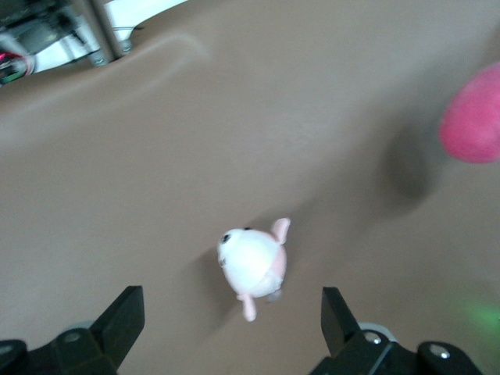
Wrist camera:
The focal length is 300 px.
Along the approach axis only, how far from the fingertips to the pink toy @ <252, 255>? 31.1 cm
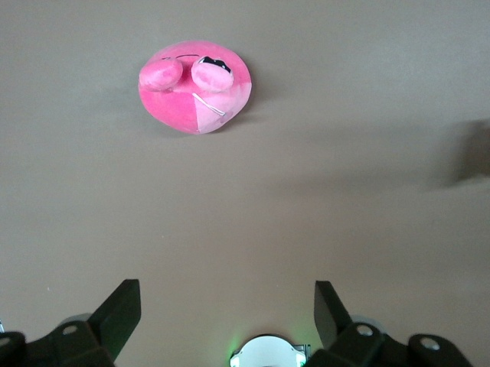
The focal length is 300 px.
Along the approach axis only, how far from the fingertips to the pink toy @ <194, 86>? 25.6 cm
